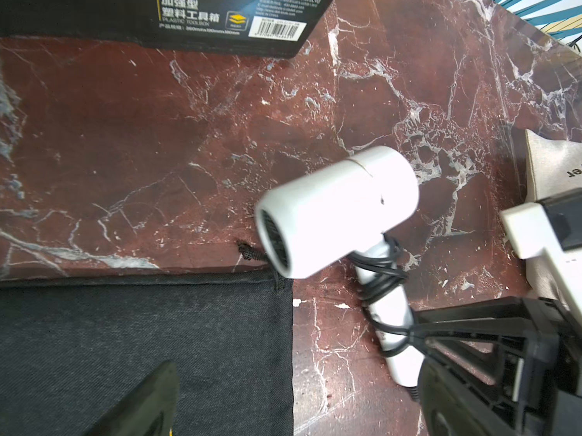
To reach the black fabric pouch, the hand has to go left.
In the pointing direction, the distance still to close between the jaws and the black fabric pouch is 4.0 centimeters.
